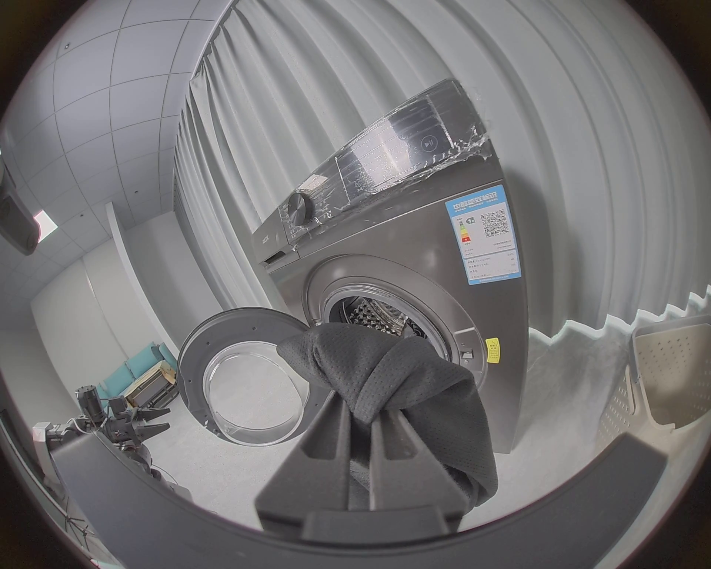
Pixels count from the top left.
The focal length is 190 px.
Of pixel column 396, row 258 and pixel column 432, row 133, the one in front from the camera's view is pixel column 432, row 133.
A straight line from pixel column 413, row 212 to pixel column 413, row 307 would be 15.8 centimetres long.
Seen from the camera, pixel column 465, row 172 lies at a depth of 17.1 centimetres.
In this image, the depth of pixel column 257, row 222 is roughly 126.8 centimetres.
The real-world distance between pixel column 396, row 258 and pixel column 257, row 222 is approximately 132.3 centimetres.
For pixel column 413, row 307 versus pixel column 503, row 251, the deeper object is pixel column 413, row 307.
